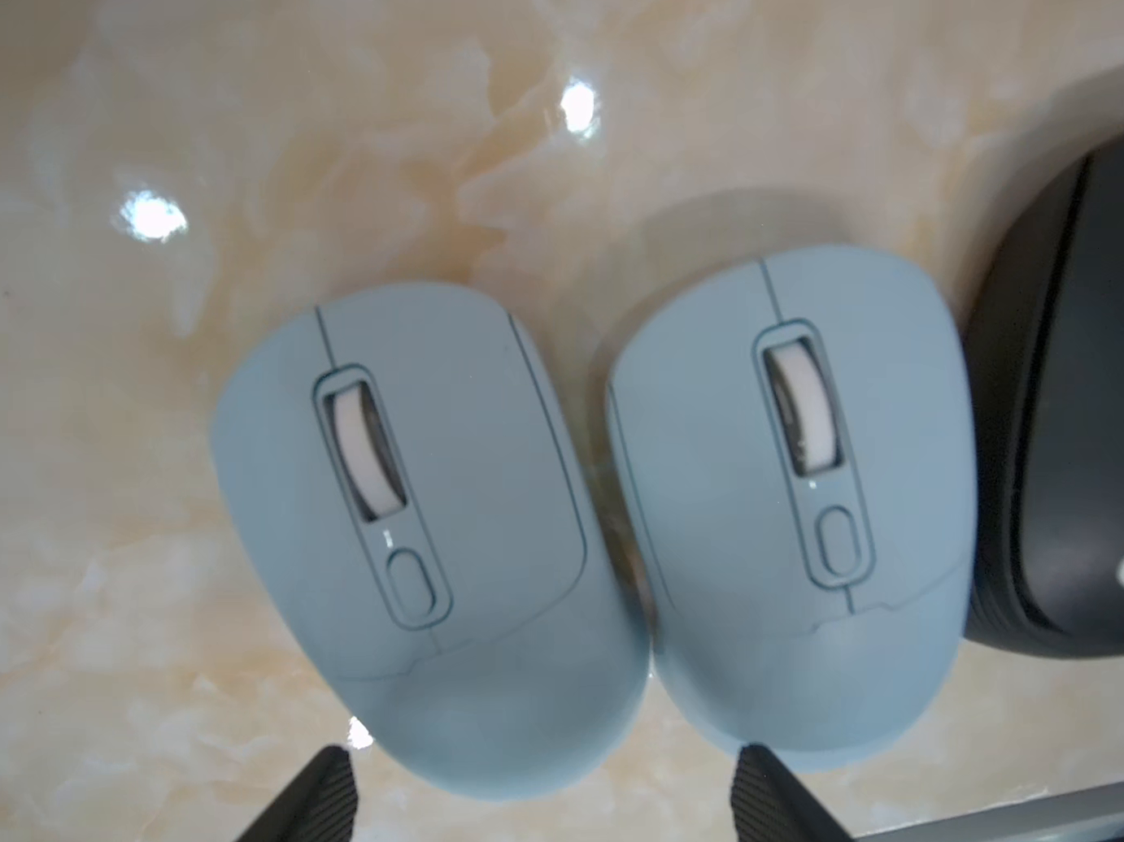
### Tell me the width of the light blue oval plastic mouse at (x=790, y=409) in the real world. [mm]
55 mm.

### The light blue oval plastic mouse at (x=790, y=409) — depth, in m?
0.083 m.

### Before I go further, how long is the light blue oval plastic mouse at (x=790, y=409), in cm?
8.6 cm.

